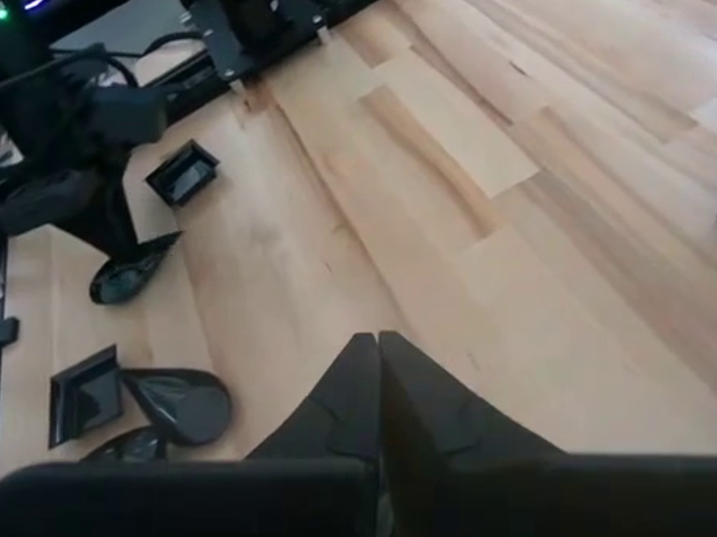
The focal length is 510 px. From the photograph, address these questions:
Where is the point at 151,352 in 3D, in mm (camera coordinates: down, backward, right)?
(65, -389, -161)

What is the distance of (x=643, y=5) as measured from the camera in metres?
0.420

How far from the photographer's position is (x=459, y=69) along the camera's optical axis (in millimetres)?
450

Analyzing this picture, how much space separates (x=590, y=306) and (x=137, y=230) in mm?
389

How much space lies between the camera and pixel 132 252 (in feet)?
1.399

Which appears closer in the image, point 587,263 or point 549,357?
point 549,357

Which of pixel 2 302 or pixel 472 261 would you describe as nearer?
pixel 472 261

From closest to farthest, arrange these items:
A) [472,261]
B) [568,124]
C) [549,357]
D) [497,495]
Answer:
[497,495] → [549,357] → [472,261] → [568,124]

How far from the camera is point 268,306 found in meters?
0.377

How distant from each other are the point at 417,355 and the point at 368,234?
0.966ft

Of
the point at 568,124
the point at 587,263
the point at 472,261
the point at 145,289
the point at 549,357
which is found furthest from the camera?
the point at 145,289

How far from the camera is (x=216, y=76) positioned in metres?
0.541

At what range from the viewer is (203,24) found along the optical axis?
0.590 metres

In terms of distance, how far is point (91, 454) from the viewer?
0.346 m

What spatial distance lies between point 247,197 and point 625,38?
33.1 centimetres

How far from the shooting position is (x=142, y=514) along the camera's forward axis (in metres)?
0.035

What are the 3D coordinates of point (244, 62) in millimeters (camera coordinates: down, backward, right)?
(-218, -531, -121)

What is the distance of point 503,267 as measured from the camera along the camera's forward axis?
335 millimetres

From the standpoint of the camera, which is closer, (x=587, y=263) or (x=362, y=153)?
(x=587, y=263)

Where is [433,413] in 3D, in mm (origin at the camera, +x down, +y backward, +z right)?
(20, -71, 10)

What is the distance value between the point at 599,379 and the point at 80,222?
0.370 m

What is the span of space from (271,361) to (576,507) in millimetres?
326

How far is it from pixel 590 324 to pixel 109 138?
0.346m
